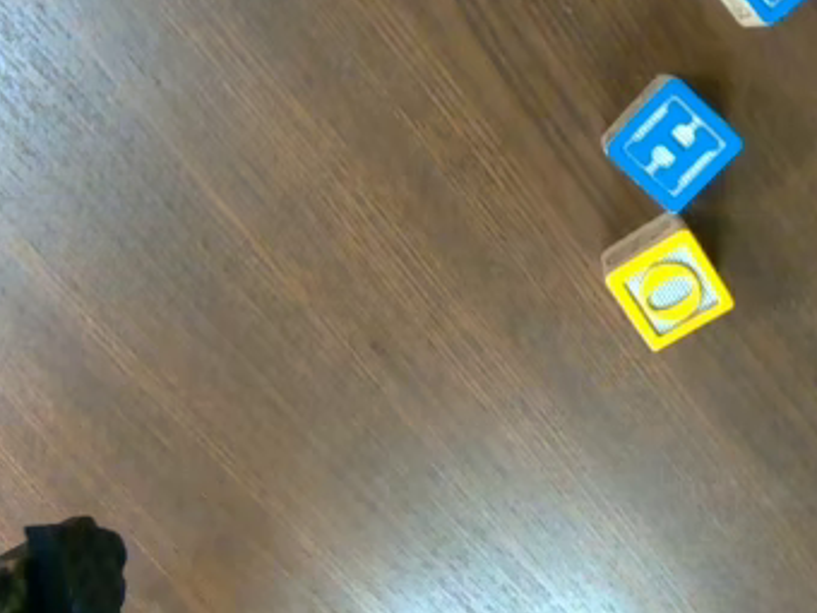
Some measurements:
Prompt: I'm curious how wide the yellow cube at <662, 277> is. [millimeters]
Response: about 31 millimeters

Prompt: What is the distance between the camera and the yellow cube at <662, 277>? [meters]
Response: about 0.245 meters

